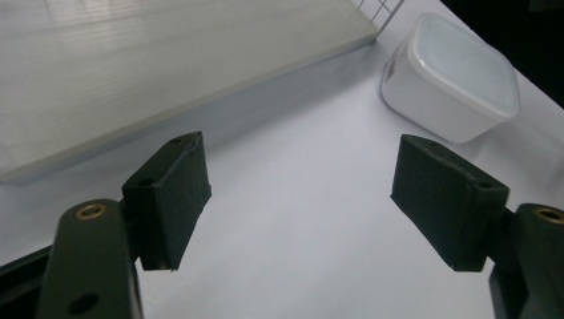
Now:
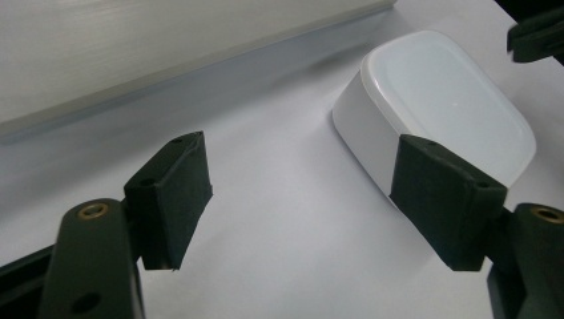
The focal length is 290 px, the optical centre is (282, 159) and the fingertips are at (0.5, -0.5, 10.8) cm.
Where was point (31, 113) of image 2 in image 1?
[45, 157]
